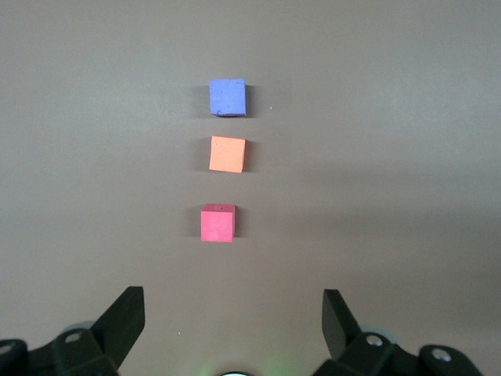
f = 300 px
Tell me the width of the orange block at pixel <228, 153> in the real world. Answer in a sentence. I'd say 6.2 centimetres.
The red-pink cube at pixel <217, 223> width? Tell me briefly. Something like 6.5 centimetres.
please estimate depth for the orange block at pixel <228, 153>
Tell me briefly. Roughly 54.8 centimetres from the viewpoint.
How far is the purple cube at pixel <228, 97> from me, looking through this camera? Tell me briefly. Maybe 53.4 centimetres.
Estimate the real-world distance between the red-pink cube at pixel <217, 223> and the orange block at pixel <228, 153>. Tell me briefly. 13.3 centimetres or so.
